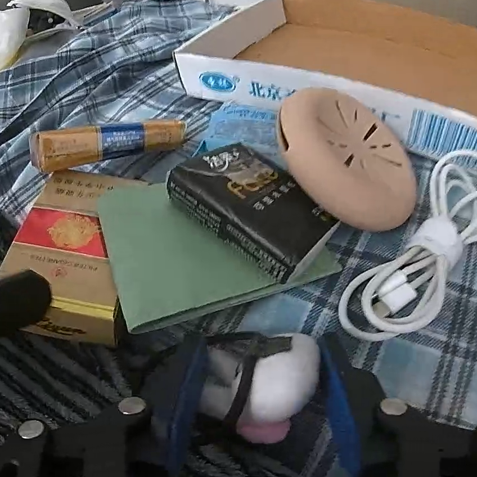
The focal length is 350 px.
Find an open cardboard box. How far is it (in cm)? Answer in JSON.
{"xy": [372, 45], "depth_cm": 28.2}
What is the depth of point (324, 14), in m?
0.287
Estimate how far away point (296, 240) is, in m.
0.127
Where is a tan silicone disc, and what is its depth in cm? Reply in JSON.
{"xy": [349, 158], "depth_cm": 14.7}
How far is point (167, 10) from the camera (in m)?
0.385
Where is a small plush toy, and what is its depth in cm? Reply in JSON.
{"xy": [270, 388], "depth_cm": 9.8}
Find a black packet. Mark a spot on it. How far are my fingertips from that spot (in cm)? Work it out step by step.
Where the fingertips would meet: at (260, 347), depth ~ 12.9 cm
Black packet: at (248, 208), depth ~ 12.9 cm
Forward = object depth - fingertip depth = 12.9 - 12.9 = 0.0 cm
Right of the fingertips ~ -0.4 cm
Down from the fingertips ~ -5.3 cm
Straight-line distance = sqrt(forward**2 + right**2 + down**2) = sqrt(0.0**2 + (-0.4)**2 + (-5.3)**2) = 5.3 cm
